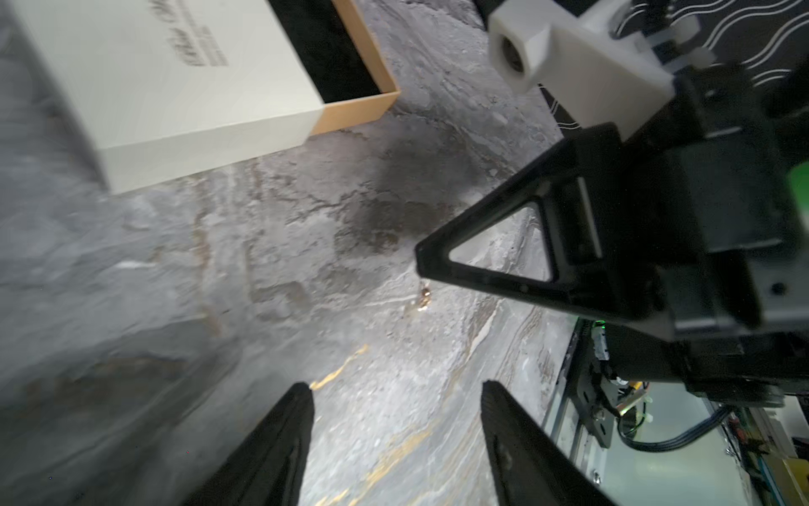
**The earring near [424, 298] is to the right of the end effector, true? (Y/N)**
Y.

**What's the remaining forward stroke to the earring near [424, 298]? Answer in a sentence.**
Ignoring sideways offset, the earring near [424, 298] is ahead of the fingertips along the gripper's pointing direction by 9.8 centimeters.

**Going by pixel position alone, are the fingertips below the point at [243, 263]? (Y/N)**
Y.

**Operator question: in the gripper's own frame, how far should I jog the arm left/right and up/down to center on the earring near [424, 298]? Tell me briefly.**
You'd move 1.8 centimeters to the right and 3.7 centimeters down.

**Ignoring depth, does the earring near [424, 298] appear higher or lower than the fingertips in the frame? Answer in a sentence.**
The earring near [424, 298] is higher in the frame.

